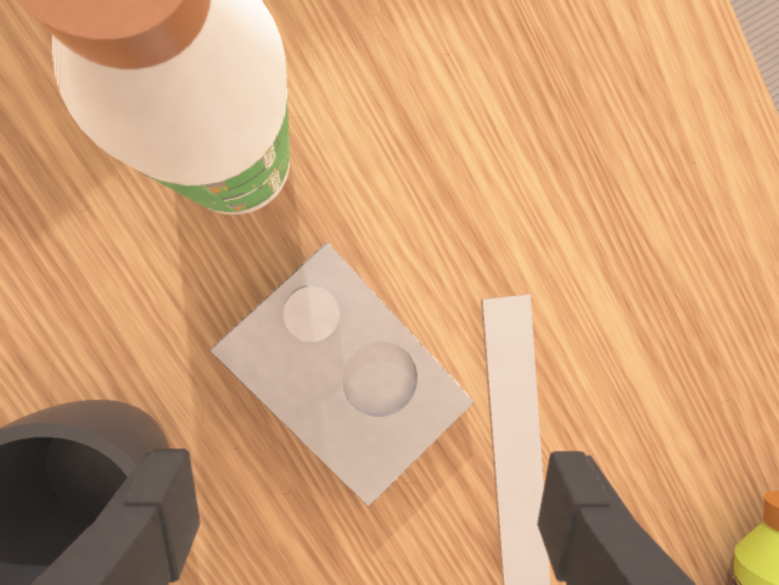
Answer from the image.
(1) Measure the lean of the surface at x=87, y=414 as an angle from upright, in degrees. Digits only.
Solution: 3
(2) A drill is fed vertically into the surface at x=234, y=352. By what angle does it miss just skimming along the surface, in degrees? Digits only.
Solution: 90
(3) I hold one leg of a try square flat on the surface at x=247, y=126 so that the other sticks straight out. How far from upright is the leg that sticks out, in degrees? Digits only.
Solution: 68
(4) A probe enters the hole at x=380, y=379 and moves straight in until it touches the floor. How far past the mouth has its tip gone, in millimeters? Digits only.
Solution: 5
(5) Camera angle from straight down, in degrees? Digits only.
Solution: 11
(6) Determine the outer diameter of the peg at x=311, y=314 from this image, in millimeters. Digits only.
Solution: 24
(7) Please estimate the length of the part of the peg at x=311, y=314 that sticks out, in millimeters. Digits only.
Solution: 16
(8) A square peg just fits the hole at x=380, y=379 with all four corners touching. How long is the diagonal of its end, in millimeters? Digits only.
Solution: 36
